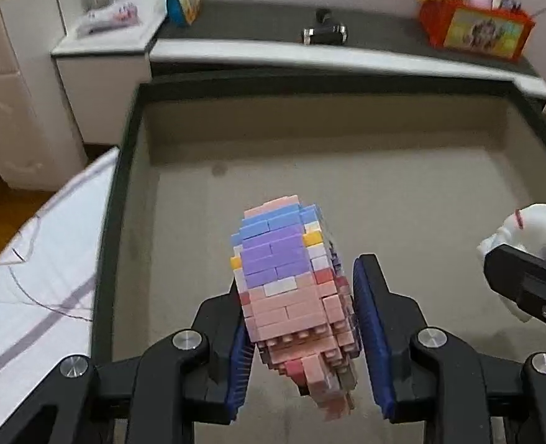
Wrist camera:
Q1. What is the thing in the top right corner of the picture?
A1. A red-orange box with a yellowish front

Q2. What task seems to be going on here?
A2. Moving an object with a gripper

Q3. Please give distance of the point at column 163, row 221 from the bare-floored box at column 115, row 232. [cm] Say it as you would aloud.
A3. Six centimetres.

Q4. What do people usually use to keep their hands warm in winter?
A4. Gloves or mittens

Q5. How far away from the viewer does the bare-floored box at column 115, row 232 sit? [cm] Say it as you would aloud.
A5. Seventeen centimetres.

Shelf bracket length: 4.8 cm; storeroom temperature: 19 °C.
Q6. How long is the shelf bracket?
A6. The shelf bracket is 4.8 cm long.

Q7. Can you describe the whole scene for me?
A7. A dark gripper is holding a colorful object that looks built from small bricks, above a shallow beige bin with a dark rim. A white surface with thin dark lines is on the left, and a counter with a few small items runs along the back. Part of something white is visible at the right edge, beside more dark gripper parts.

